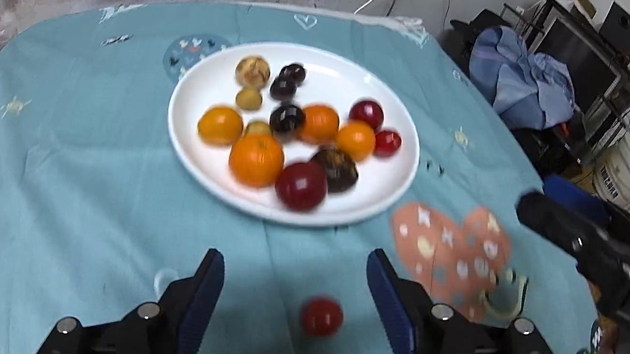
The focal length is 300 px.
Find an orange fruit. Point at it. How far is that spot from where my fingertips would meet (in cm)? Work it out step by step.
Where the fingertips would meet: pixel (293, 254), depth ≈ 13.1 cm
Orange fruit: pixel (255, 162), depth ≈ 22.8 cm
Forward = object depth − fingertip depth = 22.8 − 13.1 = 9.7 cm
Right of the fingertips ≈ -2.9 cm
Down from the fingertips ≈ -4.7 cm
Distance = √(forward² + right² + down²) = √(9.7² + (-2.9)² + (-4.7)²) = 11.2 cm
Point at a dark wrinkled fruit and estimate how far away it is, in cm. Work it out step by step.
Location: (341, 170)
Edge pixels: (325, 147), (348, 189)
Span in the image = √((348 − 325)² + (189 − 147)²) = 48 px
Real span ≈ 4.2 cm
Distance from the camera = focal length × real span / span in the image = 300 × 4.2 / 48 = 26.2 cm
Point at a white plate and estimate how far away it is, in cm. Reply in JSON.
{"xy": [335, 81], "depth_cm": 35.6}
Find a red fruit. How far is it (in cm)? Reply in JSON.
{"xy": [367, 111], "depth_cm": 29.8}
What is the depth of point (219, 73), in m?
0.315
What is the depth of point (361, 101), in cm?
30.3
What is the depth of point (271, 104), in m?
0.321
